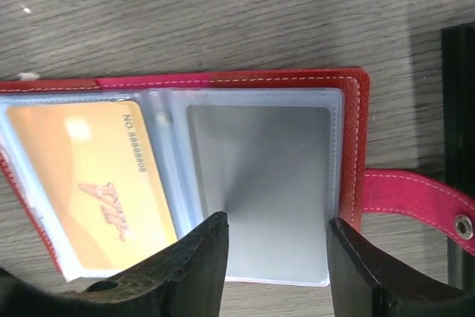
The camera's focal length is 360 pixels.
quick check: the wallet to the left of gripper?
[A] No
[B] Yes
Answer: [B]
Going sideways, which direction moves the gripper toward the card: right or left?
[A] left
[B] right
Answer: [A]
